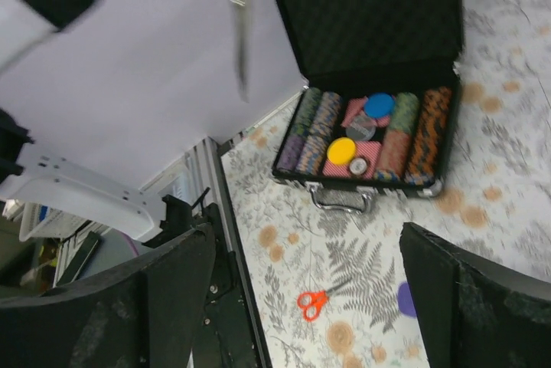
Input: Between saying the kit is on the photo's right and saying it is on the photo's left, which is the mistake, the second or the first?
A) the second
B) the first
Output: A
Input: From the camera's view, if the gripper moved a little leftward, would the space between it and the kit get larger or smaller?
A) smaller
B) larger
Output: B
Input: If the picture loses rows of pixels from its top, does the scissors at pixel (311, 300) outlast the kit?
A) no
B) yes
Output: B
